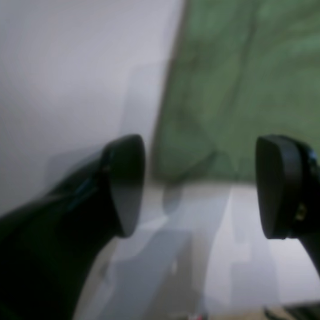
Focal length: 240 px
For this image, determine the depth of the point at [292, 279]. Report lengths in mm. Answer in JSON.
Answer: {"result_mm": 134}
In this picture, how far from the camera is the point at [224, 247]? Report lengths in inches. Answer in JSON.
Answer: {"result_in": 5.1}
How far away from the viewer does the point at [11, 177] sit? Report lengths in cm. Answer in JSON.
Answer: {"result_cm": 11.9}
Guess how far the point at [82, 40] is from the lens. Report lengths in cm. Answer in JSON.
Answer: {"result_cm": 12.4}
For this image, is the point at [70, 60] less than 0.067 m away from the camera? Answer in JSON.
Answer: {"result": false}
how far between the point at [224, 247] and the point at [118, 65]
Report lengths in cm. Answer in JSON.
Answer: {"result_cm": 11.0}
